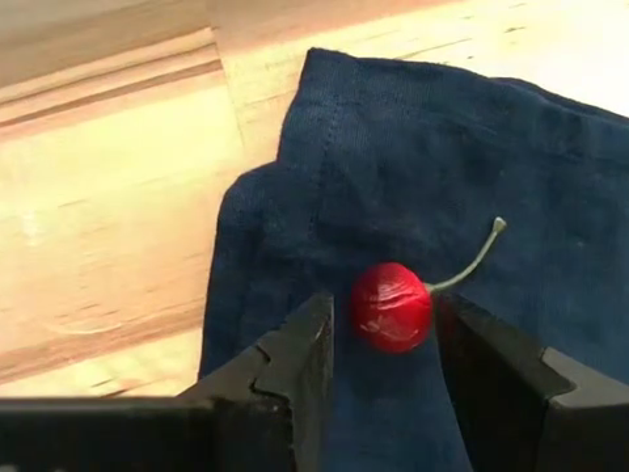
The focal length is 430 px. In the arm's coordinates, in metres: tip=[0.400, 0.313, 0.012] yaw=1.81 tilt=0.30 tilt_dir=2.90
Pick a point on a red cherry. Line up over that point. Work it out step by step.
Red cherry: at (391, 304)
Spot straight below the gripper: (393, 314)
Error right in the image ≈ -0.001 m
Error up in the image ≈ 0.003 m
Image right, in the arm's axes = (cos(yaw), sin(yaw)) = (cos(1.81), sin(1.81)) = (-0.237, 0.972)
Image up, in the arm's axes = (-sin(yaw), cos(yaw)) = (-0.972, -0.237)
Move = error right × image right + error up × image up = -0.001 × (-0.237, 0.972) + 0.003 × (-0.972, -0.237) = (-0.003, -0.002) m
New position = tip + move = (0.400, 0.313) + (-0.003, -0.002) = (0.397, 0.311) m
Distance to move = √((-0.003)² + (-0.002)²) = 0.004 m
Lined up before the move (within 0.02 m)? 0.004 < 0.02, so yes
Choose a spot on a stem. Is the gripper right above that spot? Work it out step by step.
Stem: at (482, 255)
Spot straight below the gripper: (393, 314)
Error right in the image ≈ 0.028 m
Error up in the image ≈ 0.014 m
Image right, in the arm's axes = (cos(yaw), sin(yaw)) = (cos(1.81), sin(1.81)) = (-0.237, 0.972)
Image up, in the arm's axes = (-sin(yaw), cos(yaw)) = (-0.972, -0.237)
Move = error right × image right + error up × image up = 0.028 × (-0.237, 0.972) + 0.014 × (-0.972, -0.237) = (-0.020, 0.024) m
New position = tip + move = (0.400, 0.313) + (-0.020, 0.024) = (0.380, 0.337) m
Distance to move = √((-0.020)² + 0.024²) = 0.031 m
Lined up (within 0.02 m)? 0.031 ≥ 0.02, so no
